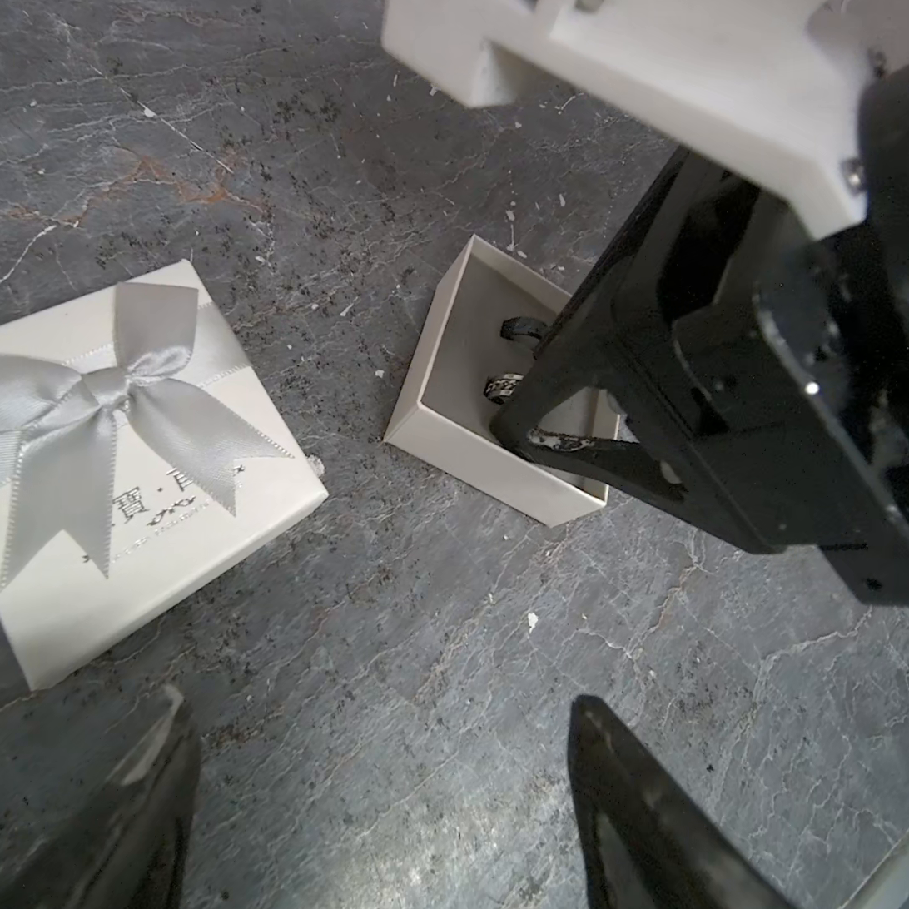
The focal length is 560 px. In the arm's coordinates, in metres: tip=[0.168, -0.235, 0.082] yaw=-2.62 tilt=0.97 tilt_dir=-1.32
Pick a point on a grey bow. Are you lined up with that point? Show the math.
Grey bow: pixel (98, 464)
Where the gripper would land, going straight down: (295, 729)
Error right in the image ≈ -0.058 m
Error up in the image ≈ 0.052 m
Image right, in the arm's axes = (cos(yaw), sin(yaw)) = (cos(-2.62), sin(-2.62)) = (-0.867, -0.498)
Image up, in the arm's axes = (-sin(yaw), cos(yaw)) = (0.498, -0.867)
Move = error right * image right + error up * image up = -0.058 * (-0.867, -0.498) + 0.052 * (0.498, -0.867) = (0.076, -0.016) m
Target = tip + move = (0.168, -0.235) + (0.076, -0.016) = (0.244, -0.251) m
Length of the move = sqrt(0.076^2 + (-0.016)^2) = 0.078 m
Lined up (within 0.02 m)? 0.078 >= 0.02, so no
